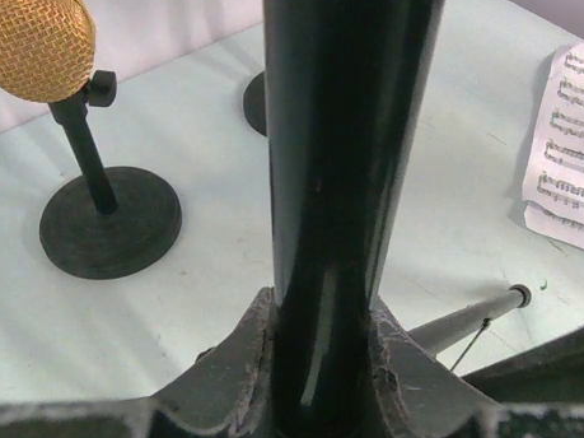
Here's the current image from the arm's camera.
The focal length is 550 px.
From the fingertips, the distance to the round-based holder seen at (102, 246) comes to 0.336 metres.
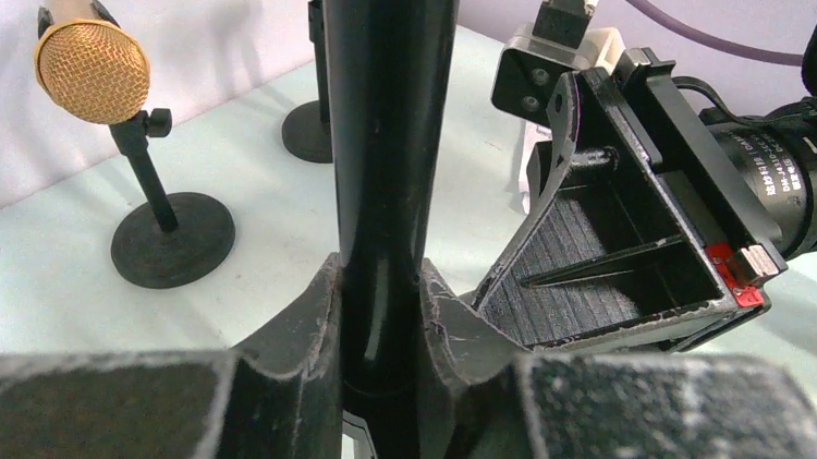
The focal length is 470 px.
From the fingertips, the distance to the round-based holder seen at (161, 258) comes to 0.346 metres.
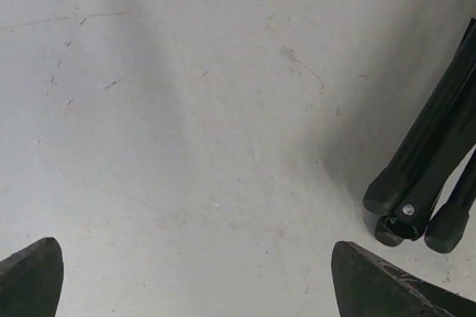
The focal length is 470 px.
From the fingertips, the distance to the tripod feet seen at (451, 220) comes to 0.177 metres.
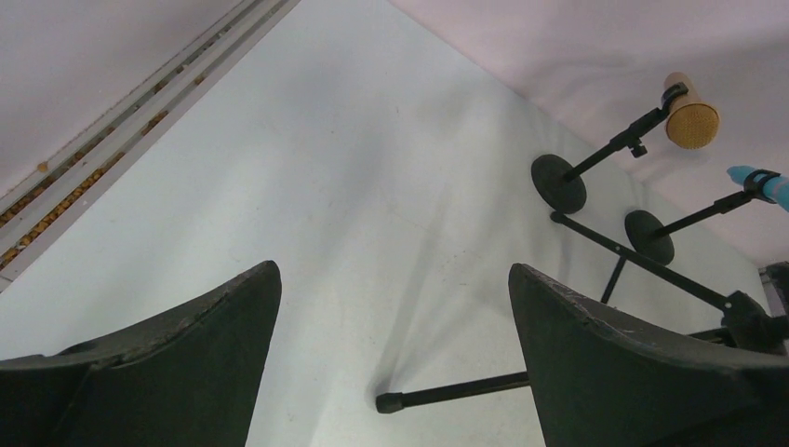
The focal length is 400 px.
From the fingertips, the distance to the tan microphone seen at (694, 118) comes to 0.444 metres.
